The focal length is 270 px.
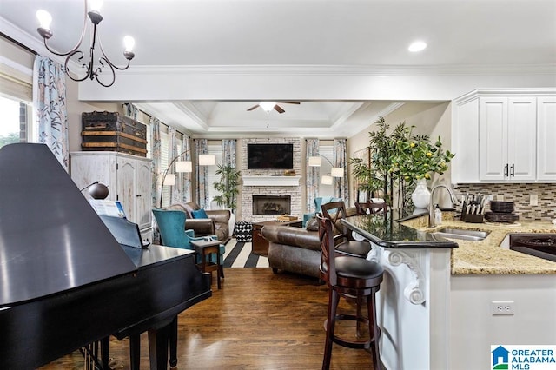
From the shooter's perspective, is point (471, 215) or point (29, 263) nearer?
point (29, 263)

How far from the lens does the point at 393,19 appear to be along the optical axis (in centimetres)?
238

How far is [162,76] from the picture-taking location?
3.43 m

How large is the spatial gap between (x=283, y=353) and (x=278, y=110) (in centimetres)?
470

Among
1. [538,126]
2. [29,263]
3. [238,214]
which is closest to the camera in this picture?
[29,263]

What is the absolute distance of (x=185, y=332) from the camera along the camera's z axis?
2541mm

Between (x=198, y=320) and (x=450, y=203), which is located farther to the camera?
(x=450, y=203)

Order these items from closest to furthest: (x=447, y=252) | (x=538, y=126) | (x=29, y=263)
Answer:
(x=29, y=263)
(x=447, y=252)
(x=538, y=126)

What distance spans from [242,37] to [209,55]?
57 cm

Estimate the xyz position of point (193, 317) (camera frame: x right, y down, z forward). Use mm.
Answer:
(-892, 1395, 2814)

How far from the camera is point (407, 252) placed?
59.3 inches

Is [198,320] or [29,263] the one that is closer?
[29,263]

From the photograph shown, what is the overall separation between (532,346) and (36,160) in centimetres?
294

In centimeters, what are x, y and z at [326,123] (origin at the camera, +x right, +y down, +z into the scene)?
(138, -175, 765)

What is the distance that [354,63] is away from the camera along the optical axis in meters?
3.30

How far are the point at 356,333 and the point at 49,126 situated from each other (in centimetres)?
368

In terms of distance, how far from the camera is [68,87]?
3.24m

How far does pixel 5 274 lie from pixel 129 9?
2157 millimetres

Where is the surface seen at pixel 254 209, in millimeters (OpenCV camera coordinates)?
(-682, 733, 7914)

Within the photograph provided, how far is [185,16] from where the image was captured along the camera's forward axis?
2.32m

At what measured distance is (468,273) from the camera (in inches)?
58.5

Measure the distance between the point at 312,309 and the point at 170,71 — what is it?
3.35m

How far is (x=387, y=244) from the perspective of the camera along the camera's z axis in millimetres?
1479
